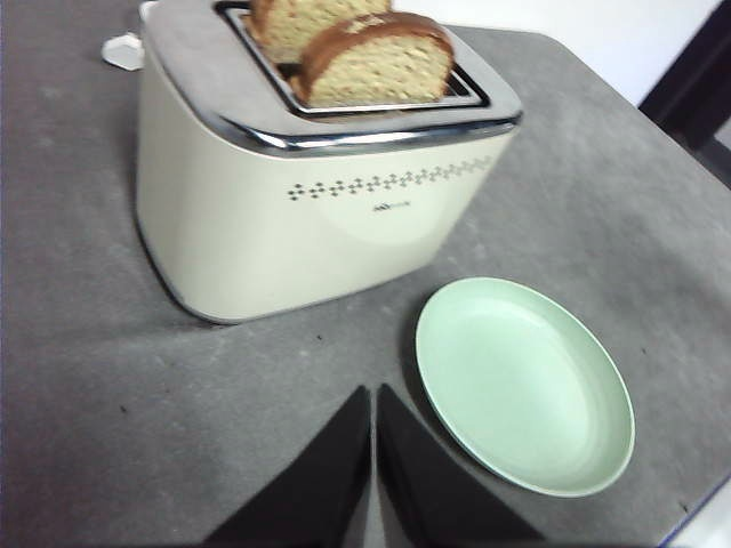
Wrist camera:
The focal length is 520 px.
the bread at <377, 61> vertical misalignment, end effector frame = 3.2 inches up.
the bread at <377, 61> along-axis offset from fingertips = 8.5 inches.
